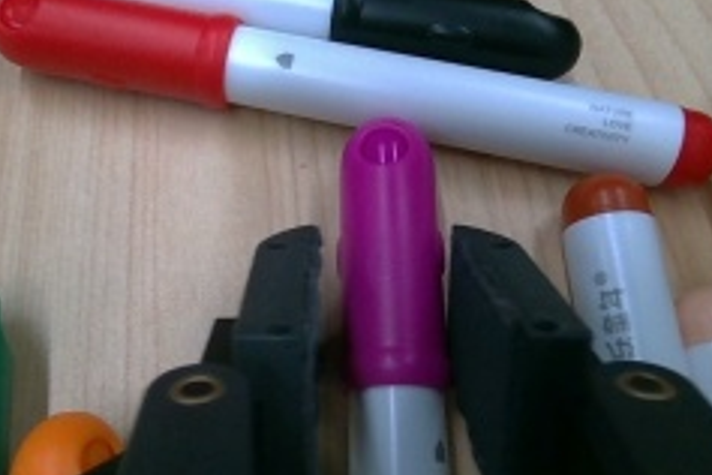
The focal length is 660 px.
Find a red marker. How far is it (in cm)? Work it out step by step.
Position in the image: (79, 34)
Edges: (348, 124), (361, 50)
Size in pixels = √((361 - 348)² + (124 - 50)²) = 75 px
Actual size ≈ 1.3 cm
Distance from the camera = focal length · actual size / size in pixels = 660 · 1.3 / 75 = 11.4 cm
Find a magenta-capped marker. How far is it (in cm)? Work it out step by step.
Position in the image: (389, 229)
Edges: (340, 254), (442, 251)
Size in pixels = √((442 - 340)² + (254 - 251)²) = 102 px
Actual size ≈ 1.4 cm
Distance from the camera = focal length · actual size / size in pixels = 660 · 1.4 / 102 = 9.1 cm
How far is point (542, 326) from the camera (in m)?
0.07
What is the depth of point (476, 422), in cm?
7.8
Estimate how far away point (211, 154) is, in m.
0.12
